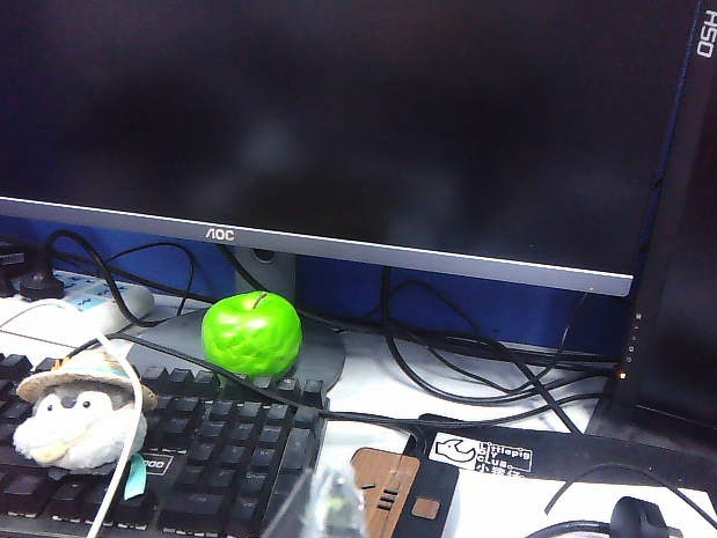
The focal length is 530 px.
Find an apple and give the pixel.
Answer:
(251, 333)

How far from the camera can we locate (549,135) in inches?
14.01

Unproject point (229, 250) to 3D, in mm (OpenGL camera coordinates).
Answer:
(-129, 19, -531)

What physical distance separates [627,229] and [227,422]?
304mm

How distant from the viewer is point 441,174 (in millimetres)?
378

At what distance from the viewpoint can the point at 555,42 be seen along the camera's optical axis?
33.7 centimetres

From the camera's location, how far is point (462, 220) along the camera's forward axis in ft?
1.266

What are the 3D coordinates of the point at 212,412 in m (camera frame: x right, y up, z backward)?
(-0.099, -0.098, -0.362)

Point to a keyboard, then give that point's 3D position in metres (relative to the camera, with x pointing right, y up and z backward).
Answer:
(222, 446), at (-0.086, -0.113, -0.338)

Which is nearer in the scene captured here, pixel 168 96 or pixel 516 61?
pixel 516 61

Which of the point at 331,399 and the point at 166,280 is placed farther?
the point at 166,280

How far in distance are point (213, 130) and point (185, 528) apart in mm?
271

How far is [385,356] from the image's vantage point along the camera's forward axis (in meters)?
0.533

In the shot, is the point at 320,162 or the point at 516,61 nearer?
the point at 516,61

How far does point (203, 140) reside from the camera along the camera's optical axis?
0.406 m

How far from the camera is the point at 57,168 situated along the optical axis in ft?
1.444

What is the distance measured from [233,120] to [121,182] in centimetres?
11.3

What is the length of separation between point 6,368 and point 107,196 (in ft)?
0.494

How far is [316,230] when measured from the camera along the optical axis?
411mm
